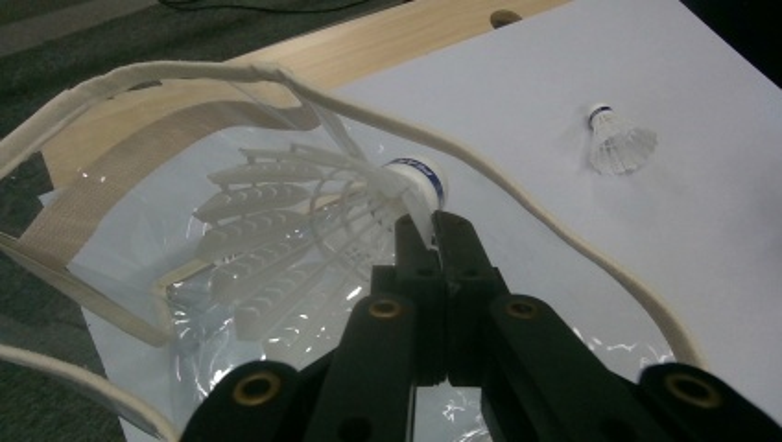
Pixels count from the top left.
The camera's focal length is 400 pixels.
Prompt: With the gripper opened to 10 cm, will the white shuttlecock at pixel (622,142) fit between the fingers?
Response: Yep.

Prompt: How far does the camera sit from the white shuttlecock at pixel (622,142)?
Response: Approximately 433 mm.

